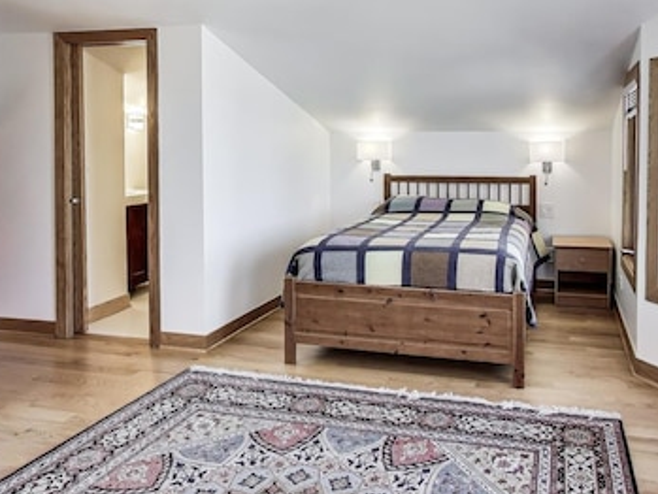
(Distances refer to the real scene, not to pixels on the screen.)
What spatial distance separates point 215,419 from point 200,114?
1.90m

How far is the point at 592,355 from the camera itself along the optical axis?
11.0 ft

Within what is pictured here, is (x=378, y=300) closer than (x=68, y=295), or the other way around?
(x=378, y=300)

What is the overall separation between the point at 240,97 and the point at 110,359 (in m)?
1.92

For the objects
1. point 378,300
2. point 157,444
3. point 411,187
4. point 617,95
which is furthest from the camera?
point 411,187

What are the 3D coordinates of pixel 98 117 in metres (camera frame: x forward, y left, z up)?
(4.66, 1.75, 1.03)

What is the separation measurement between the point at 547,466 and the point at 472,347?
3.27ft

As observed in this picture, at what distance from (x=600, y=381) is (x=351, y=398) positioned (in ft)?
4.50

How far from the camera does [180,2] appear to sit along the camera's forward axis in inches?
134

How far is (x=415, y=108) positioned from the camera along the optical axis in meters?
4.66

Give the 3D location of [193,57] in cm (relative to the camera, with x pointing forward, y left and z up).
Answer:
(369, 84, 122)

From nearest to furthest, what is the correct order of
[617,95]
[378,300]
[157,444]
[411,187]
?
[157,444]
[378,300]
[617,95]
[411,187]

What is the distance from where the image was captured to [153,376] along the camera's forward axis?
3.49m

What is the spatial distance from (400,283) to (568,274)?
2117 mm

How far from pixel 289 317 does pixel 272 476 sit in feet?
4.37

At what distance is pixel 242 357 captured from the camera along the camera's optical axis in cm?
373

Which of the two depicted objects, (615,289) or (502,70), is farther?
(615,289)

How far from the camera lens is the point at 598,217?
4.74m

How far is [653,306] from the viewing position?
9.42 ft

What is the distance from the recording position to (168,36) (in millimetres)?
3749

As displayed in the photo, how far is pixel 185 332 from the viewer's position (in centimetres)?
395

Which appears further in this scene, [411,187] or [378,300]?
[411,187]

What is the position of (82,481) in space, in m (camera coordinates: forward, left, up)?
(2.37, 0.90, -0.87)
